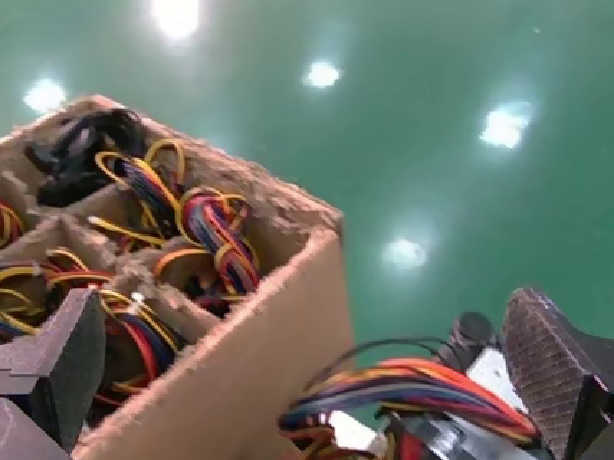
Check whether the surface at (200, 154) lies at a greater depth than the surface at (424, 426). Yes
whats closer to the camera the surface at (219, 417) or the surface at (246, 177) The surface at (219, 417)
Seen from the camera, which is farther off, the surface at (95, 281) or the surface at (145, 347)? The surface at (95, 281)
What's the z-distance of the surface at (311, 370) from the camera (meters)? 0.410 m
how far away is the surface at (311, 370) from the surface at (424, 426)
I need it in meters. 0.111 m
